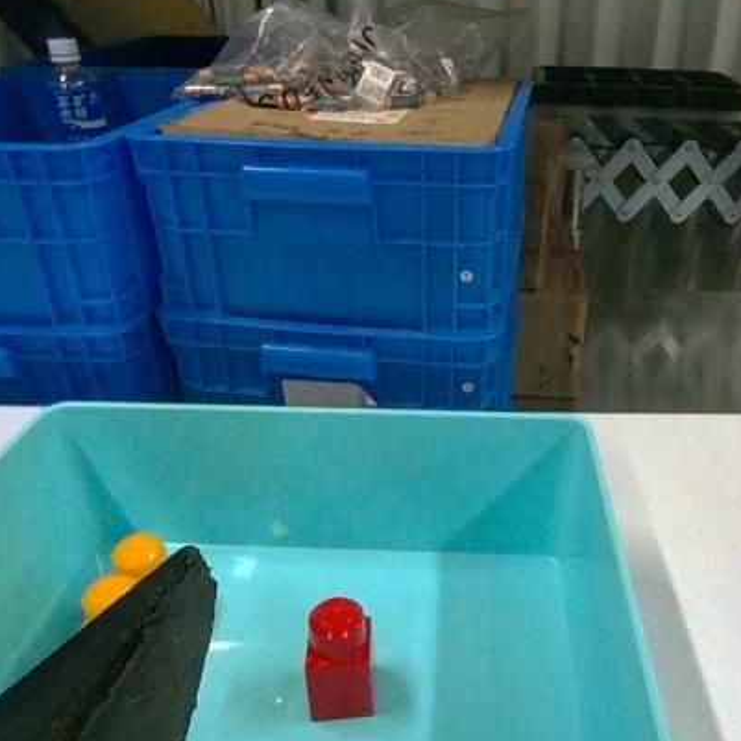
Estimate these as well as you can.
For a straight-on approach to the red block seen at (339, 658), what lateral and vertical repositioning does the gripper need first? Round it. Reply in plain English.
6 cm left and 21 cm down to line up with the red block seen at (339, 658).
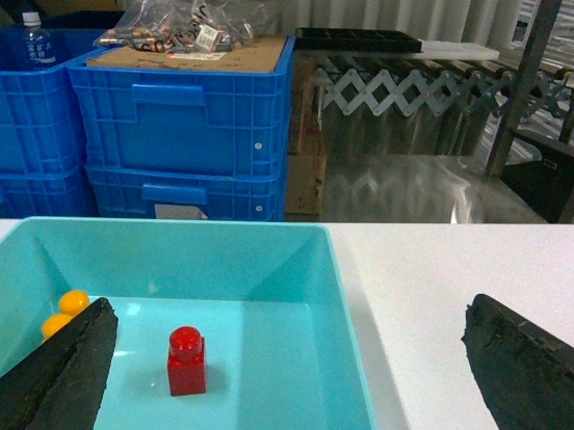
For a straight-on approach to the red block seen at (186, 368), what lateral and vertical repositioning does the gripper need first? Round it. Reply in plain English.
6 cm left and 22 cm down to line up with the red block seen at (186, 368).
